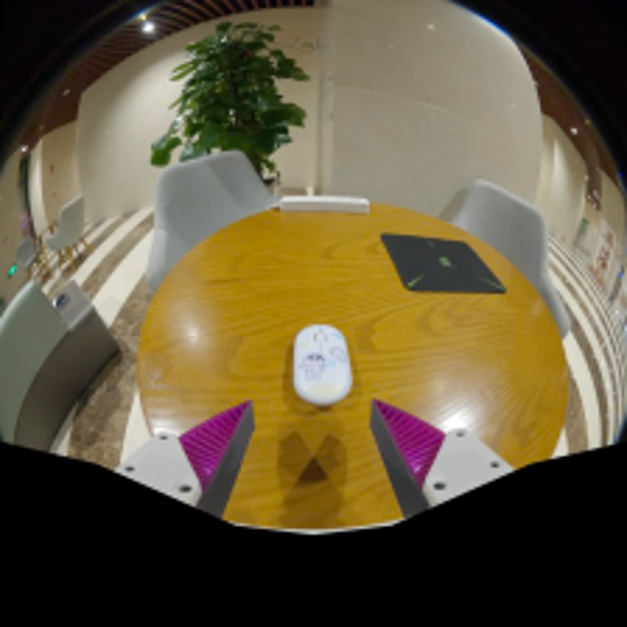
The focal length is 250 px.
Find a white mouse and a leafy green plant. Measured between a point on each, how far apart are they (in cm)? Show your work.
White mouse: pixel (323, 376), depth: about 23.9 cm
Leafy green plant: pixel (258, 118), depth: about 117.6 cm
Gap in the image plane: about 136.5 cm
Depth gap = 117.6 - 23.9 = 93.7 cm
Total distance = sqrt(gap in the image plane^2 + depth gap^2) = sqrt(136.5^2 + 93.7^2) = 165.6 cm
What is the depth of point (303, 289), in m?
0.375
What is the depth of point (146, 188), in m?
2.950
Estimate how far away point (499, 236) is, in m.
0.880
